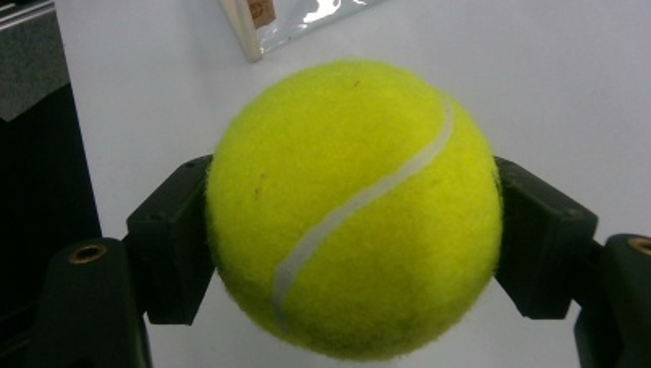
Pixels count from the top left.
Length of the straight line joining the spot at <517, 291> and the spot at <251, 42> in cm? Roughly is fine.

23 cm

What's the distance from my viewpoint to the spot at <517, 291> in cm? Roughly is fine.

8 cm

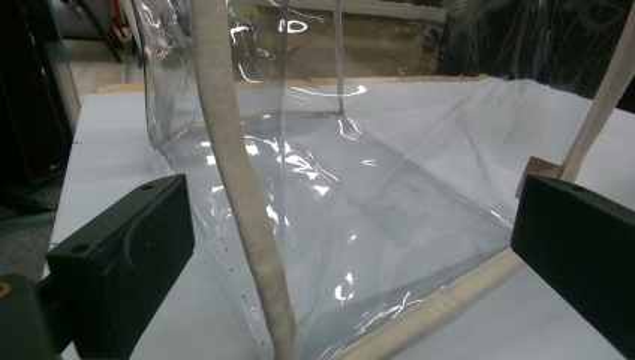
Length of the straight line joining the spot at <511, 308> and the spot at <456, 165> in cm? Roughly is fine.

16 cm

What's the distance from my viewpoint to the spot at <511, 308> in cm? Roughly is fine.

18 cm

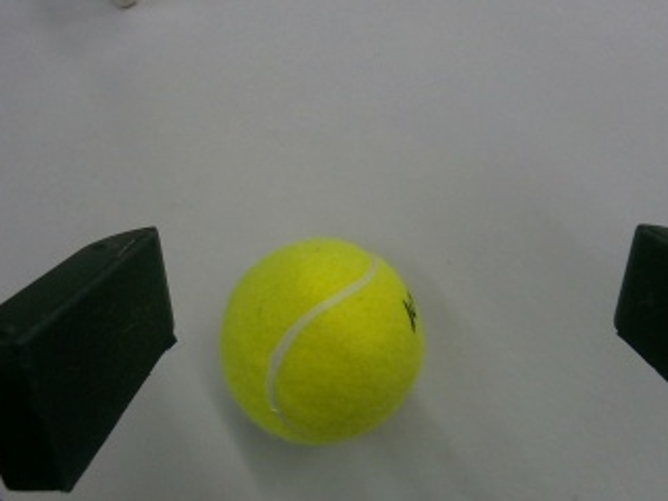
Length of the straight line joining the spot at <575, 132> and the spot at <368, 391> in cm? Roughly is fine.

19 cm

What's the distance from my viewpoint to the spot at <111, 314> in cm? Roughly is fine.

7 cm

